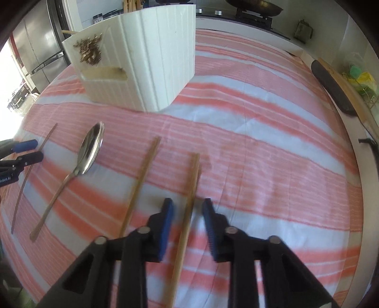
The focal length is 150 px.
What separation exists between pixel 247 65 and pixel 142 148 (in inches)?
10.22

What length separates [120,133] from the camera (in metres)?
0.16

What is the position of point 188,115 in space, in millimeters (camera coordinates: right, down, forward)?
(2, -57, 165)

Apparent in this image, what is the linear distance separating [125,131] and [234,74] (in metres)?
0.19

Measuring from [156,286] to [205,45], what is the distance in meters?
0.45

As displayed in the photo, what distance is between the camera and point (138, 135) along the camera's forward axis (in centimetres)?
15.4

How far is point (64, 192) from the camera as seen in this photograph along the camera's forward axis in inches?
4.88

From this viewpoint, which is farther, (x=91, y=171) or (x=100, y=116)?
(x=100, y=116)

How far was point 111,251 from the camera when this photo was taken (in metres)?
0.06

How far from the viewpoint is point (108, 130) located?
6.29 inches

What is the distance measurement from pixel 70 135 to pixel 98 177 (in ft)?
0.32

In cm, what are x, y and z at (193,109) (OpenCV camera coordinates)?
(0.7, -6.6, 16.9)

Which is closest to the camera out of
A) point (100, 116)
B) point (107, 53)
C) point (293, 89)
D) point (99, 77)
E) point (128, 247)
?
point (128, 247)

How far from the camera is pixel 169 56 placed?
121 millimetres

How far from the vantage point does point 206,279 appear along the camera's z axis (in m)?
0.09

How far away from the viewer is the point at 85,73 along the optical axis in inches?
5.17

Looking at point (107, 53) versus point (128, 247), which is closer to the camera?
point (128, 247)
